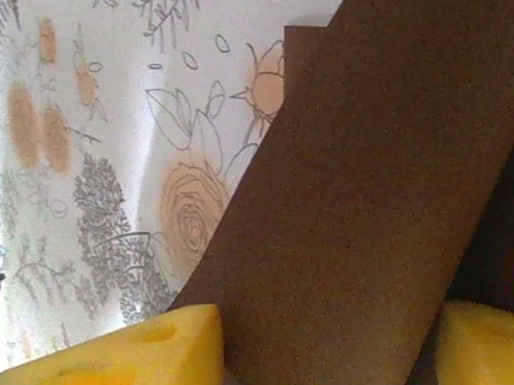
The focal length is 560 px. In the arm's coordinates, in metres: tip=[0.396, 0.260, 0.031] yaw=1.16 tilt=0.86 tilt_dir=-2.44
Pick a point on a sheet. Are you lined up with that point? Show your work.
Sheet: pixel (404, 191)
Going straight down, the gripper lands at: (329, 330)
Error right in the picture ~ 0.014 m
Error up in the picture ~ 0.026 m
Picture right, in the arm's axes = (cos(yaw), sin(yaw)) = (cos(1.16), sin(1.16)) = (0.399, 0.917)
Picture up, in the arm's axes = (-sin(yaw), cos(yaw)) = (-0.917, 0.399)
Move = error right * picture right + error up * picture up = 0.014 * (0.399, 0.917) + 0.026 * (-0.917, 0.399) = (-0.018, 0.023) m
New position = tip + move = (0.396, 0.260) + (-0.018, 0.023) = (0.378, 0.283) m
Length of the move = sqrt((-0.018)**2 + 0.023**2) = 0.029 m
Lined up (within 0.02 m)? 0.029 >= 0.02, so no
